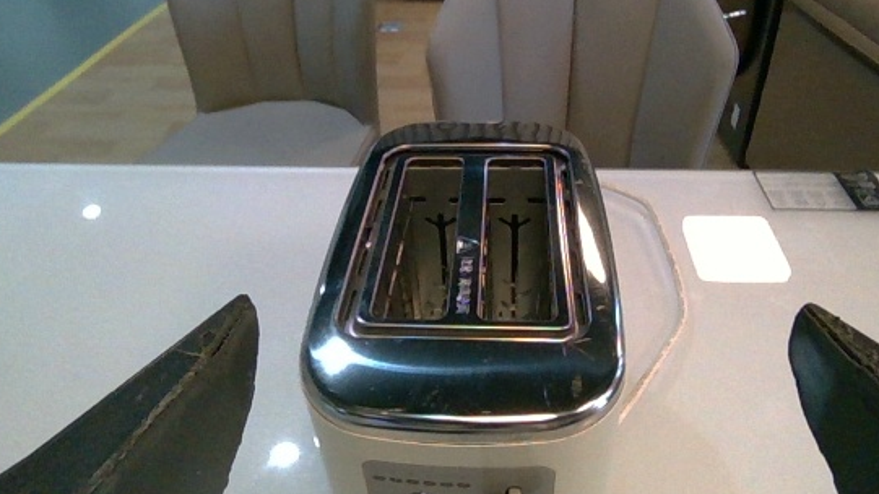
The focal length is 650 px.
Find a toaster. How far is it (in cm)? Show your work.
Location: (463, 348)
Endpoints: (303, 342), (623, 342)
Apparent size = 623 - 303 = 320 px
Actual size ≈ 14.8 cm
Depth = focal length × actual size / apparent size = 650 × 14.8 / 320 = 30.1 cm
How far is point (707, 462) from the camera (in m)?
0.46
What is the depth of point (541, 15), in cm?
107.0
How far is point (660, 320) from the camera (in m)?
0.57
